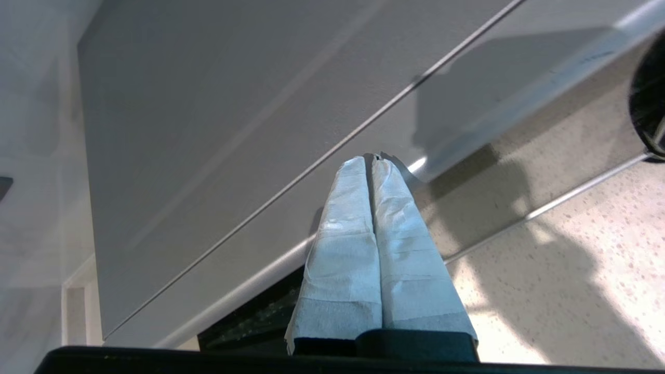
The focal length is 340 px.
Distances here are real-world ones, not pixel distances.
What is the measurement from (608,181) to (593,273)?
0.086m

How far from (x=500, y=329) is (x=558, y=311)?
56mm

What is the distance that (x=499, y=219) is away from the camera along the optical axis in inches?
13.88

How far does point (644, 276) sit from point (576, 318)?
65 millimetres

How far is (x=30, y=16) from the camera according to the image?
1.233ft

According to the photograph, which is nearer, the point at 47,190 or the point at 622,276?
the point at 622,276

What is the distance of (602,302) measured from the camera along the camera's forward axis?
29.6 centimetres

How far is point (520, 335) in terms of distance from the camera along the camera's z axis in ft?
1.068

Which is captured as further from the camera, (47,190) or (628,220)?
(47,190)

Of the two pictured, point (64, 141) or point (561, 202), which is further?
point (64, 141)

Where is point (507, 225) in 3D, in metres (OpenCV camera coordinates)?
(0.181, 0.039, 0.345)

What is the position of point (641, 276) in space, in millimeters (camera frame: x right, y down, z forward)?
(265, 76, 284)

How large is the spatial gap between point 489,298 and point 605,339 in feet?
0.317

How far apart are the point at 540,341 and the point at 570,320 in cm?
3.4

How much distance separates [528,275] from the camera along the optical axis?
328mm

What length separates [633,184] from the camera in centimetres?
29.5

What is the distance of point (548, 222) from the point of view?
32.5 cm

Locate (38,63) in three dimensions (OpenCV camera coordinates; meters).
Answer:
(-0.372, -0.158, 0.418)

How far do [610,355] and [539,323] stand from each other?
5.6 cm

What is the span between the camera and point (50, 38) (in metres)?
0.400

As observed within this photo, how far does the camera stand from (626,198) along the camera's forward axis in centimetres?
29.6
